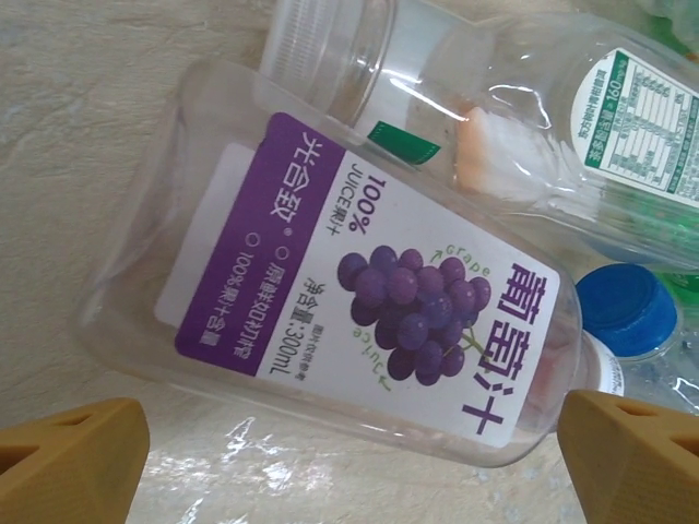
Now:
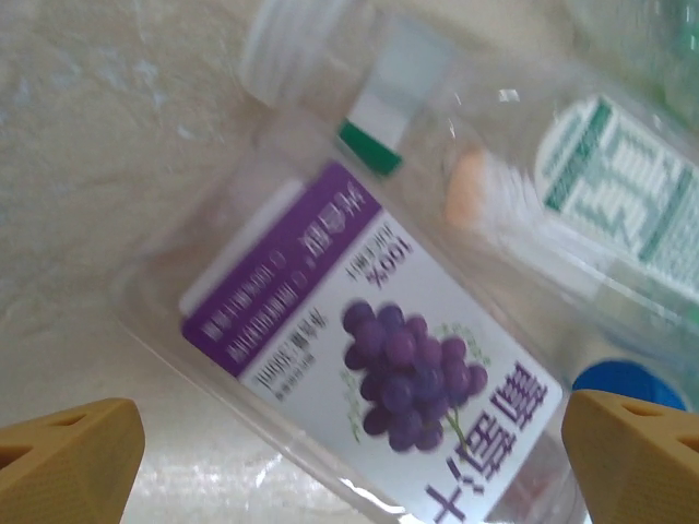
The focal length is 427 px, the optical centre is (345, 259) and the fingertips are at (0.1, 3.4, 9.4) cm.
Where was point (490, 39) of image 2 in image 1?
out of view
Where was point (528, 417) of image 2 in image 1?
[535, 310]
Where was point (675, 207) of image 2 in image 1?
[690, 138]
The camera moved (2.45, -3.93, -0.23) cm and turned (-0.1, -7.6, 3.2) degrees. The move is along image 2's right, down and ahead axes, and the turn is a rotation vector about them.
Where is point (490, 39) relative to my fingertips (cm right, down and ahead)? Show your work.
Match in image 1: out of view, so can't triangulate
Depth by eye: about 16.1 cm
Right of the camera: about 5.6 cm
Down from the camera: about -8.4 cm
Offset = (right, down, depth) - fingertips = (5.6, -8.4, 16.1) - (0.1, 3.4, 9.4) = (5.5, -11.8, 6.7) cm
Would the fingertips close on that exact spot? no
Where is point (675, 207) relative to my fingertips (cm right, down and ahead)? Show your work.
Match in image 1: (690, 138)
Lens distortion: small
Without the rotation = (690, 138) rotated by (0.1, 7.6, -3.2) degrees = (787, 98)
Shift in x = 787 - 675 = 112 px
Pixels from centre = 787 - 345 = 442 px
Depth = (focal length * move right - pixels from centre * move ahead) / shift = (427 * 2.45 - 442 * (-0.23)) / 112 = (1046.15 - (-101.66)) / 112 = 1147.81 / 112 = 10.2 cm
Right of the camera = (x - centre x) * depth / focal length = (675 - 345) * 10.2 / 427 = 7.9 cm
Down from the camera = (y - centre y) * depth / focal length = (207 - 259) * 10.2 / 427 = -1.2 cm
Offset = (right, down, depth) - fingertips = (7.9, -1.2, 10.2) - (0.1, 3.4, 9.4) = (7.8, -4.6, 0.8) cm
Would the fingertips close on that exact spot? no
